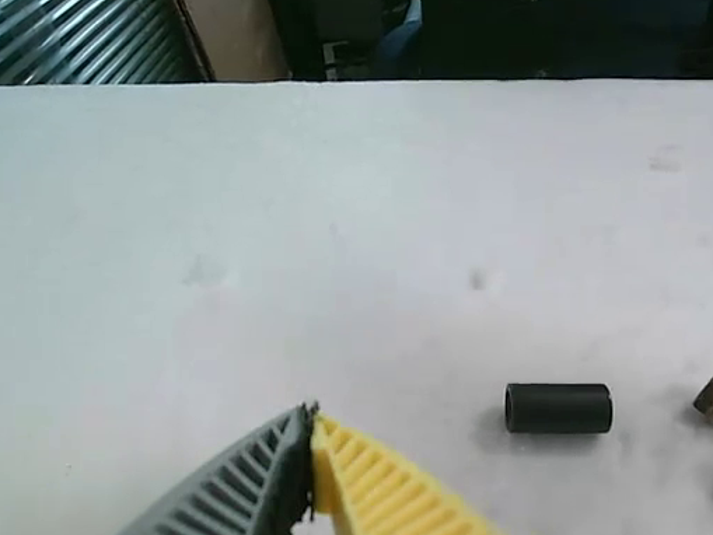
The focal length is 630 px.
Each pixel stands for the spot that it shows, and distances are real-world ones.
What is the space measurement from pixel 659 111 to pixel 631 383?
0.206 meters

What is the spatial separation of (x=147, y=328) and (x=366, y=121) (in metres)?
0.202

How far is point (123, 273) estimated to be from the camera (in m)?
0.346

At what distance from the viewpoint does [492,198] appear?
0.348 m

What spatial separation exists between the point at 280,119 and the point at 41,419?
0.823ft

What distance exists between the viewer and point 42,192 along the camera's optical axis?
0.419 m

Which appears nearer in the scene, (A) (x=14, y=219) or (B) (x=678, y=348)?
(B) (x=678, y=348)

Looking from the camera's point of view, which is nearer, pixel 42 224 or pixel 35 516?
pixel 35 516

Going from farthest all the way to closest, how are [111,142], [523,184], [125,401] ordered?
[111,142], [523,184], [125,401]

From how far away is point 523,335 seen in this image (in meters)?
0.278

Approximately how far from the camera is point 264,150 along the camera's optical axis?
41.6 cm

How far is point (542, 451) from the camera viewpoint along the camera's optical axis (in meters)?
0.233

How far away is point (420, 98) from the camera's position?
1.418ft

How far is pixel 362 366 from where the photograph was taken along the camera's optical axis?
27.6 cm

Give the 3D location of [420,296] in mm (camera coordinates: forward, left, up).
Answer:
(303, -31, -14)

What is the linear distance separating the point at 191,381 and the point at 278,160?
0.569 feet

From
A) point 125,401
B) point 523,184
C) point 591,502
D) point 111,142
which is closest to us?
point 591,502

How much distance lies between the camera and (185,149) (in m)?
0.434

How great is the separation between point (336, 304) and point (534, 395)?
0.355 feet

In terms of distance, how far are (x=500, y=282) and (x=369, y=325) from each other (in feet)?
0.220

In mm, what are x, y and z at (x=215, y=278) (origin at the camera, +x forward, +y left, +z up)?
(331, 74, -6)

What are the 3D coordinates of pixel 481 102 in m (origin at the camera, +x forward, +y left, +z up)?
(0.419, -0.081, 0.107)
